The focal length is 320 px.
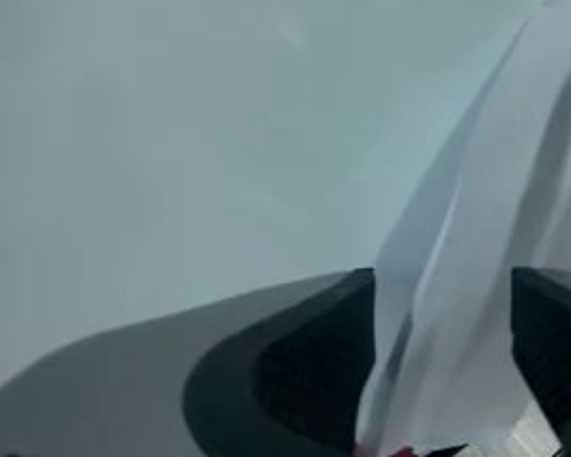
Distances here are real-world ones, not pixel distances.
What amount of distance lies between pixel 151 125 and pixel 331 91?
52mm

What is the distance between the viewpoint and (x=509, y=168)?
12.1cm

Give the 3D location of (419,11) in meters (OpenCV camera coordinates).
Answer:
(0.040, -0.072, 0.086)

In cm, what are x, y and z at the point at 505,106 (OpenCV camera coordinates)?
(9.2, -4.9, 11.0)

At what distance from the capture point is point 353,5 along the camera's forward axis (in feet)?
0.274

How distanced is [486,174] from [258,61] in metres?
0.107

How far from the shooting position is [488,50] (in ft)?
0.314

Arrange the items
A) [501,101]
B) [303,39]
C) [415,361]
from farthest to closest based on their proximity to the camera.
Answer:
[415,361] > [501,101] > [303,39]

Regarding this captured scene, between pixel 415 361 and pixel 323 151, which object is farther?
pixel 415 361

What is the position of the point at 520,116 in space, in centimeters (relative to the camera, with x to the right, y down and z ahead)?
(10.3, -4.6, 11.4)

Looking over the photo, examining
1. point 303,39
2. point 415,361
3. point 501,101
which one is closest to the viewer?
point 303,39

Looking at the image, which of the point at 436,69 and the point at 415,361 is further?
the point at 415,361

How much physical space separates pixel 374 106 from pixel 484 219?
8.2 cm

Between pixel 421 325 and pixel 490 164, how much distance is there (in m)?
0.083

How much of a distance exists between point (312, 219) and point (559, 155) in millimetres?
116

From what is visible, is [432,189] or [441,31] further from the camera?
[432,189]

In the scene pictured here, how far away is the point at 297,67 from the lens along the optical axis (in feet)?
0.297

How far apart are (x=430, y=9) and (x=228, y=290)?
11.8cm

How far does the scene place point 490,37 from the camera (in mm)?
94

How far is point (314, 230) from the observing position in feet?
0.378

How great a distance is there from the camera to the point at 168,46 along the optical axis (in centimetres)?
8.4

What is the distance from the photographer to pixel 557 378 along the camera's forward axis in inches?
2.59

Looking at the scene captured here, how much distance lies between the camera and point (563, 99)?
4.28 inches
